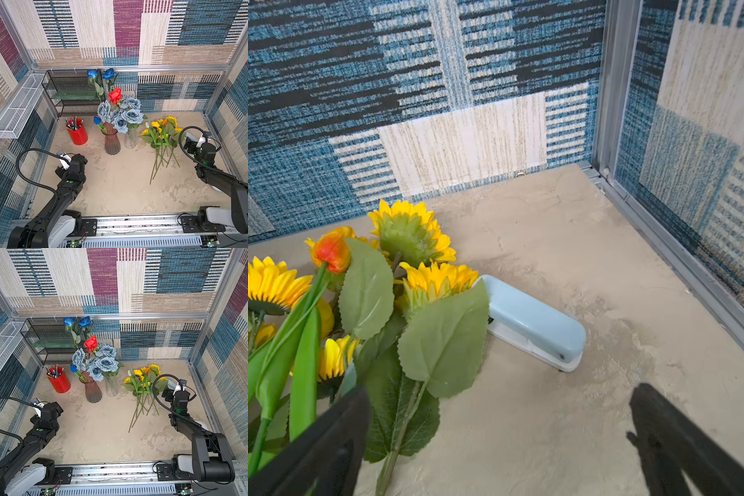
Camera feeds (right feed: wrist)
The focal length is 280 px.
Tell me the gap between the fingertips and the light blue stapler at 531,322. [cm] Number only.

13.8

